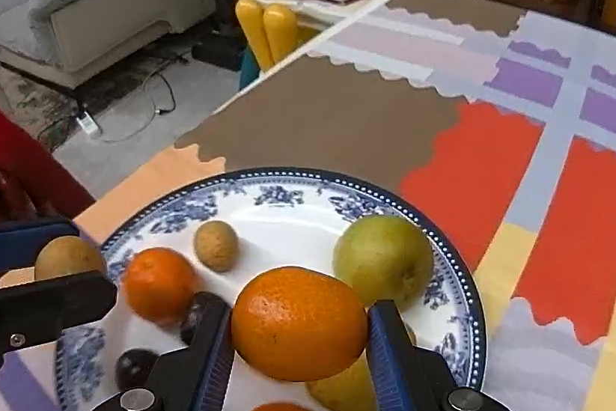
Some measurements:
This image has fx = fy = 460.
Is the width of the orange located at column 299, row 323 larger than 60 mm? (Y/N)
Answer: N
From the camera's viewpoint, does the small tan round fruit located at column 215, row 242 sit closer or farther than the orange located at column 299, row 323?
Answer: farther
Left or right: in which direction does the small tan round fruit located at column 215, row 242 need to move to be horizontally centred, with the camera kept still?
Answer: right
